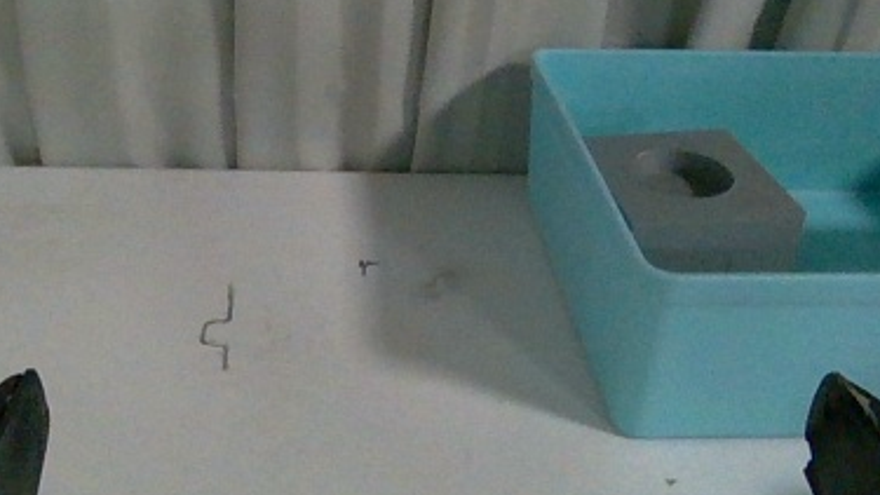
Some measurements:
### sideways move needed to align with the blue box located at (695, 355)?
(1) right: 15 cm
(2) left: 15 cm
(1) right: 15 cm

### How much does the wrist need to advance for the fingertips to be even with the blue box?
(1) 11 cm
(2) 7 cm
(3) 24 cm
(4) 16 cm
(3) 24 cm

